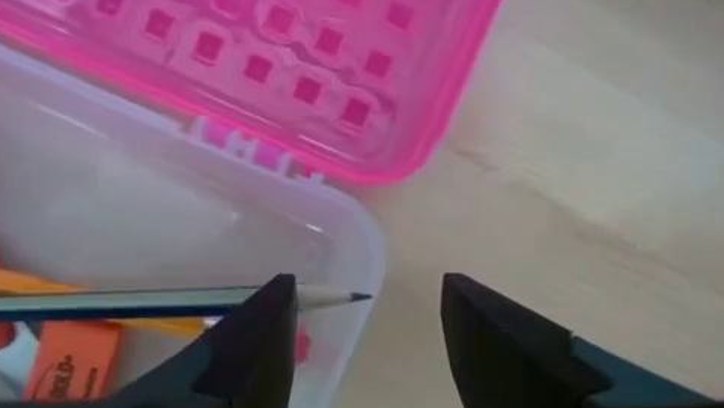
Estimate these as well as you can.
direct distance the spot at pixel (462,151)–the slim dark pen at (76,306) (cm): 12
measured depth of the slim dark pen at (76,306) (cm): 12
distance the spot at pixel (297,74) to the spot at pixel (307,262) (cm): 6
